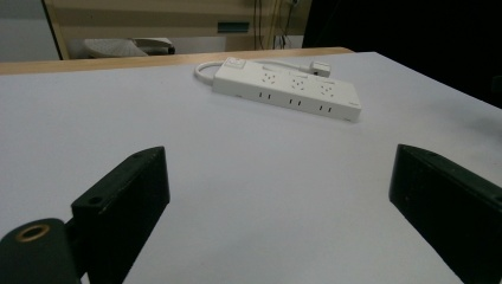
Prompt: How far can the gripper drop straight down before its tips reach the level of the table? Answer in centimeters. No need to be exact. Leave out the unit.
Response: 11

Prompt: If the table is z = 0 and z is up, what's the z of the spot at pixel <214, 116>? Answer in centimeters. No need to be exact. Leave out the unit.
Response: 0

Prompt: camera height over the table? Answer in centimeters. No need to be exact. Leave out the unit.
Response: 18

